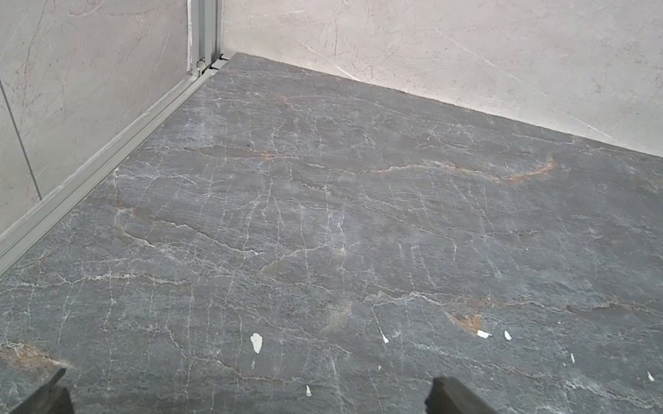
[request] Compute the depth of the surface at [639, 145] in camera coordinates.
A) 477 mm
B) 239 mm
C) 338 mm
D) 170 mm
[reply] A)
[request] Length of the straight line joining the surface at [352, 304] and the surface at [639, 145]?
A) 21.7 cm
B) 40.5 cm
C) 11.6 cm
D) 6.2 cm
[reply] B)
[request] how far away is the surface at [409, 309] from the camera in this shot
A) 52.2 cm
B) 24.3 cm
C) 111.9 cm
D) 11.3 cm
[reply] B)
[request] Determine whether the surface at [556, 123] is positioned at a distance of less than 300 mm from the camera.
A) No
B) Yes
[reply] A)
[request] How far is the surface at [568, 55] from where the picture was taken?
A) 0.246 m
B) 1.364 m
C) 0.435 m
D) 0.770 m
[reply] C)
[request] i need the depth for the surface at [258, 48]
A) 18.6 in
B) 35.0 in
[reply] A)
